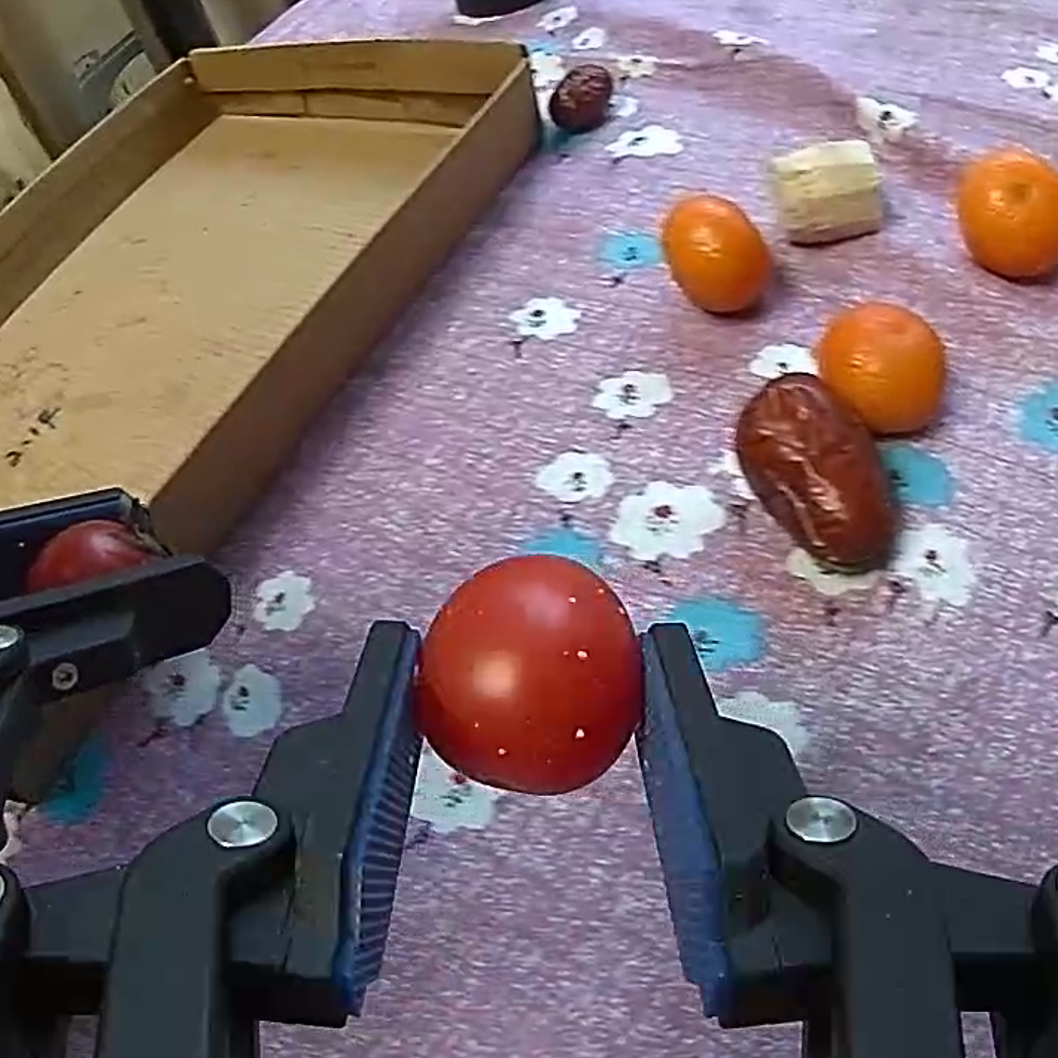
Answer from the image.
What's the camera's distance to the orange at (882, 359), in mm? 205 mm
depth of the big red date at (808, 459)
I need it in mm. 193 mm
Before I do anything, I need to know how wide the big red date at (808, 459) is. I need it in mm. 29 mm
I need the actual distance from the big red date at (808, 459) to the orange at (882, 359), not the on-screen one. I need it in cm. 3.4 cm
